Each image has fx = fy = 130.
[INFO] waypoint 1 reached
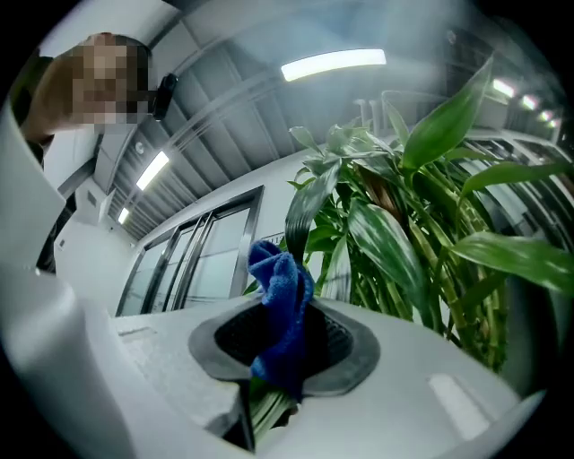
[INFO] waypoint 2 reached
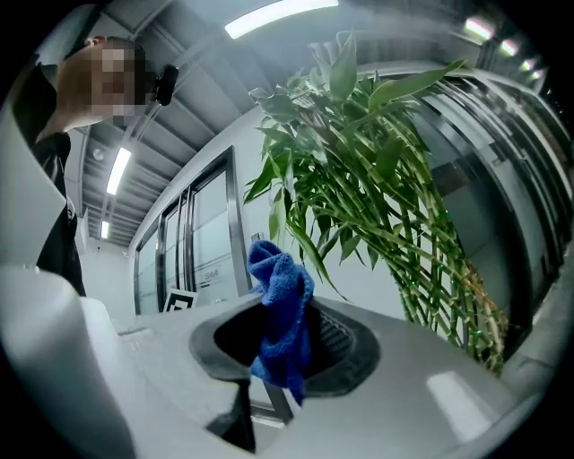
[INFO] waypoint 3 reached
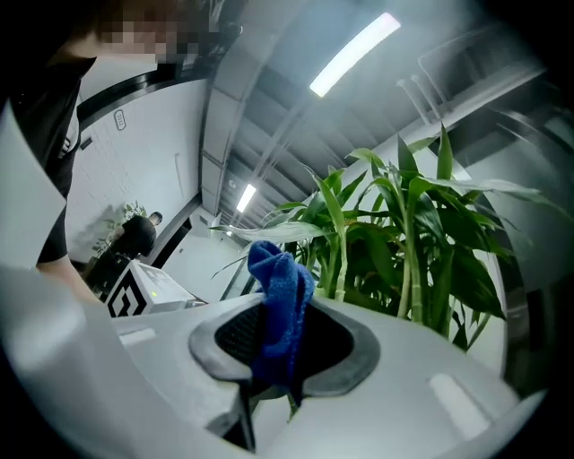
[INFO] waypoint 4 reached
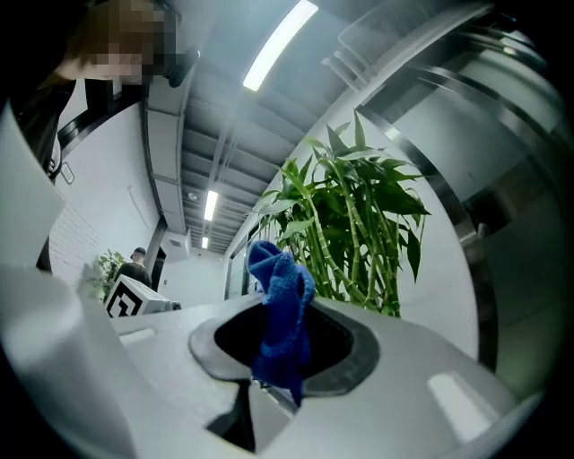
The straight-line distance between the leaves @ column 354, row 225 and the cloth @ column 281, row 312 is 30.6 centimeters.
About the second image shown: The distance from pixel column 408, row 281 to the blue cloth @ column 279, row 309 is 32.2 centimeters.
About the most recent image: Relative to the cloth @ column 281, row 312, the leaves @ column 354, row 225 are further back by 24.5 centimeters.
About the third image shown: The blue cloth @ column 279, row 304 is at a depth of 8.0 centimeters.
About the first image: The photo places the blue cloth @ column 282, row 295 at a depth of 8.2 centimeters.
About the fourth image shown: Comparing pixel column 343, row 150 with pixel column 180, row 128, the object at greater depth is pixel column 180, row 128.
